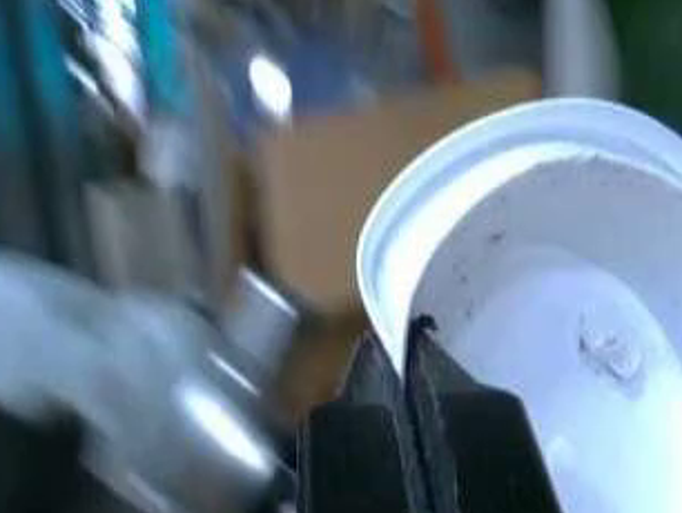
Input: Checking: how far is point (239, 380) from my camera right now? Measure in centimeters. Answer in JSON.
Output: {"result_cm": 46.8}
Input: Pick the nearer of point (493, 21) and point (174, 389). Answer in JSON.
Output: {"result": "point (174, 389)"}
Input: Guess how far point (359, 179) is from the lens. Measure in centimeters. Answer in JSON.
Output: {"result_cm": 83.0}
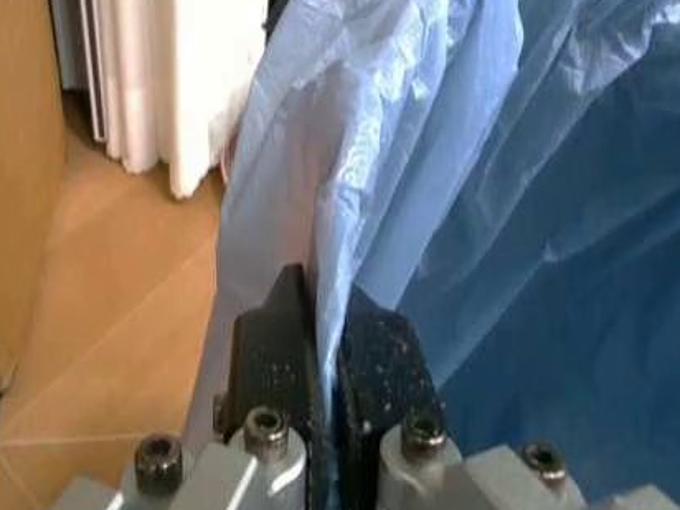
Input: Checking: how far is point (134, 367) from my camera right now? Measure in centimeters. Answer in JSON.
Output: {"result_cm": 56.0}
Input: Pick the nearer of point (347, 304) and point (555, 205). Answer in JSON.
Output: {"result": "point (347, 304)"}
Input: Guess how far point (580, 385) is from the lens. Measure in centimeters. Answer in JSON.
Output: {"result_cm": 27.3}
